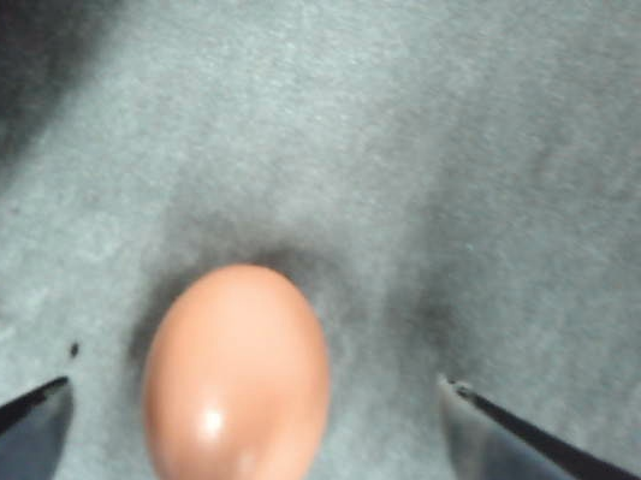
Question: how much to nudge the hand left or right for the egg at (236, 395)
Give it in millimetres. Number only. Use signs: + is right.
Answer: -6

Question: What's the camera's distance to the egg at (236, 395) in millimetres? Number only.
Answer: 112

